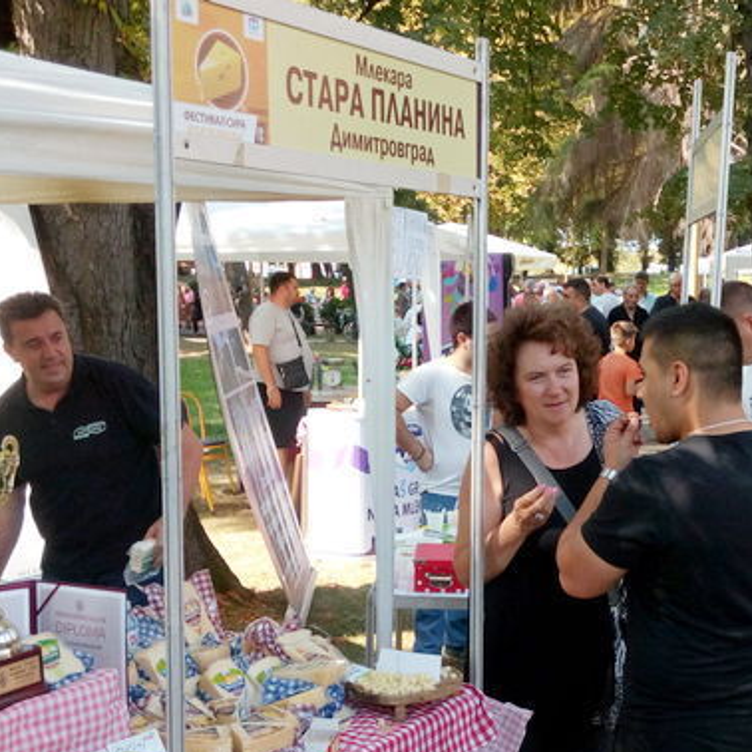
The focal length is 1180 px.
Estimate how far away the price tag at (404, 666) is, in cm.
307.0
